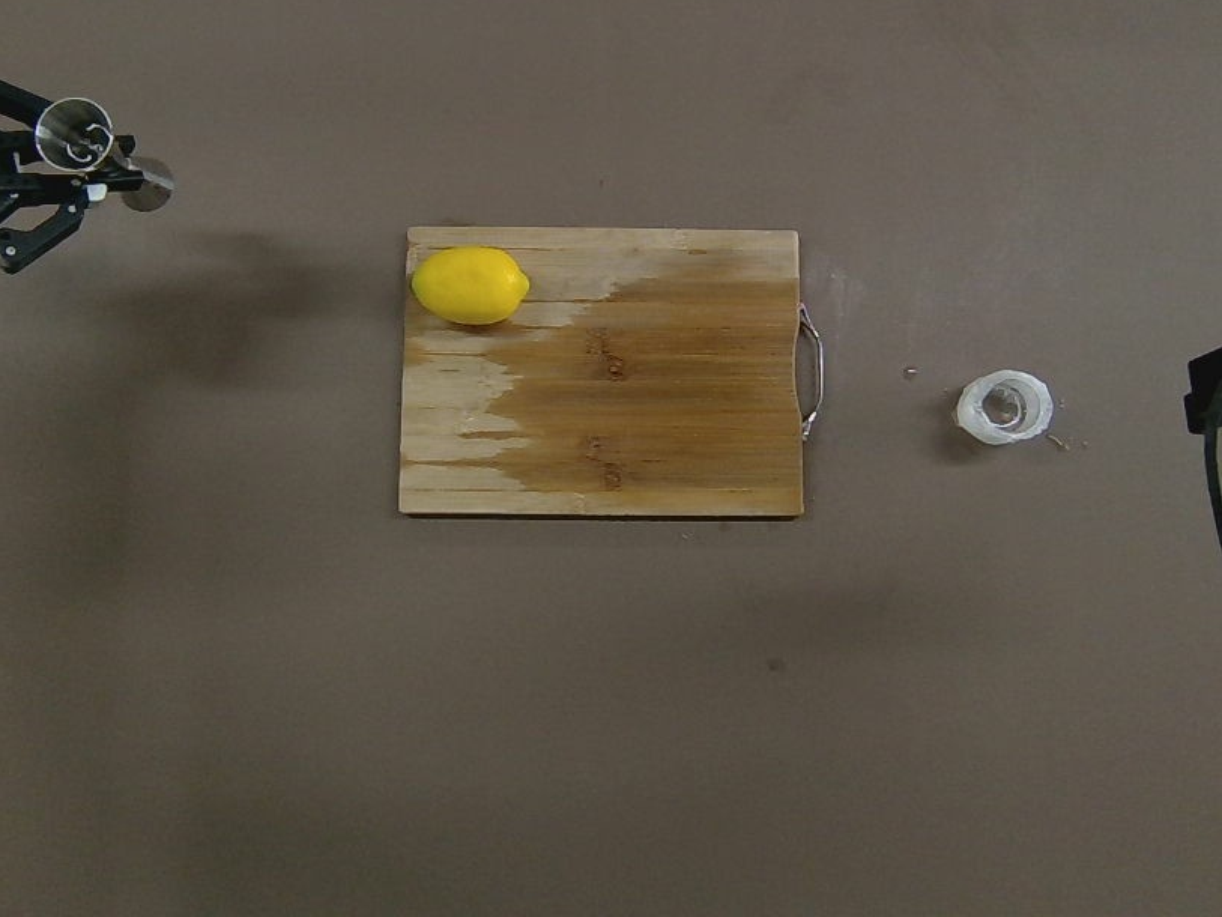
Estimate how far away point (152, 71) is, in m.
0.92
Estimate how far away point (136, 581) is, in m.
0.85
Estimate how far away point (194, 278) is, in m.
0.89
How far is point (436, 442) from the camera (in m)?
0.85
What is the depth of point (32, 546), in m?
0.85
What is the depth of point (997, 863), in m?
0.83
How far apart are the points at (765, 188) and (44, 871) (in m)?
0.81
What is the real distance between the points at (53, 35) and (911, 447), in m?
0.84
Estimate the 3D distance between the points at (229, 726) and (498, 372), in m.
0.36
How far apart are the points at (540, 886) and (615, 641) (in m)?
0.20
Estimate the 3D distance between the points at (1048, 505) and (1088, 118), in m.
0.35
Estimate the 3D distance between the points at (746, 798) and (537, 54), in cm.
66.2
